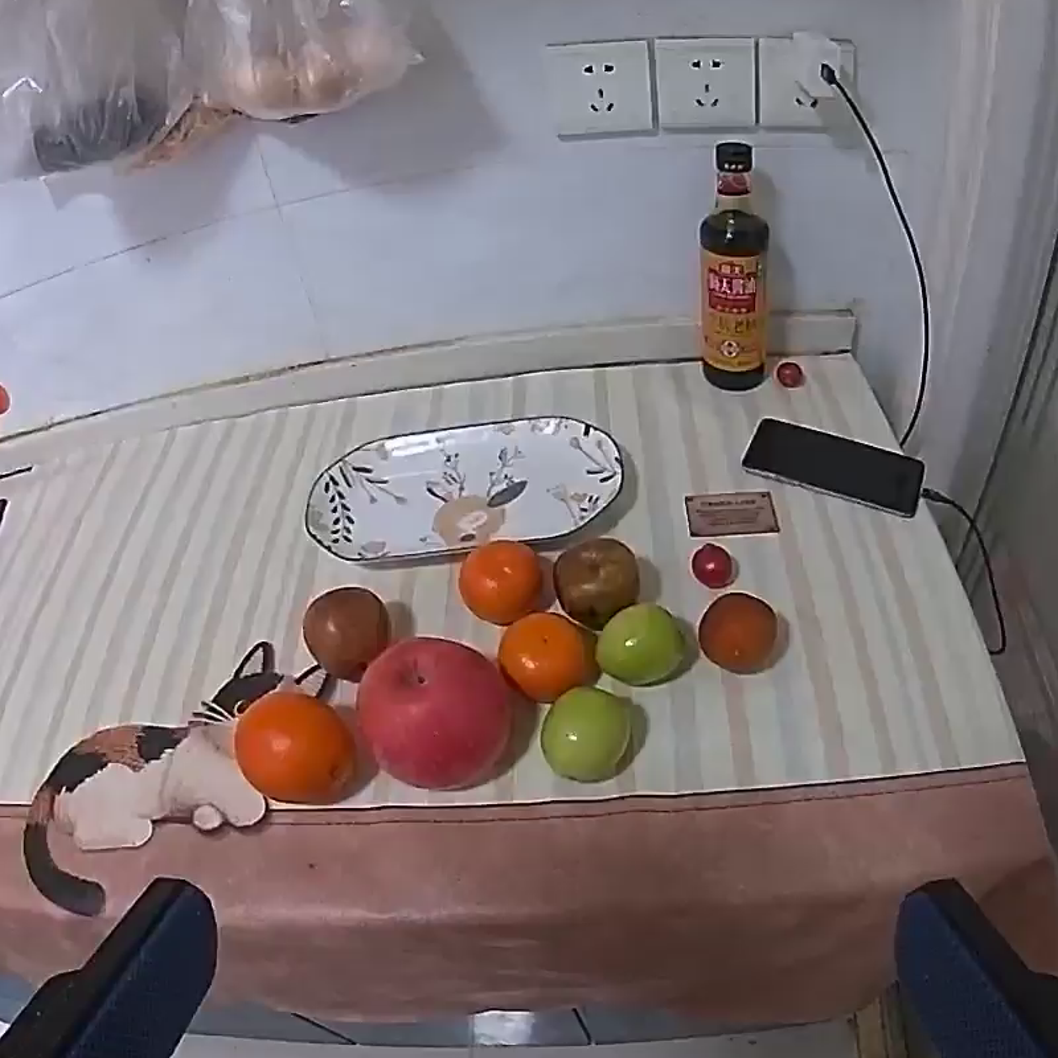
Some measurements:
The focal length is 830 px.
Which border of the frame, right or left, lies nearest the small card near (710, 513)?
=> right
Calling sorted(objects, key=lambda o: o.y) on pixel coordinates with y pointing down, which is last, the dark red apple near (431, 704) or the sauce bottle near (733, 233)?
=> the dark red apple
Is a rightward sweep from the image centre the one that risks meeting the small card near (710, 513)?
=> yes
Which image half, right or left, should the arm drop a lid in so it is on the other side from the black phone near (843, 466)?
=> left
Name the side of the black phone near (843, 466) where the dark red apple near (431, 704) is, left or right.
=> left
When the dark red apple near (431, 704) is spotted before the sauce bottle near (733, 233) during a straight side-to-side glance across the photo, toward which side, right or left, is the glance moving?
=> right
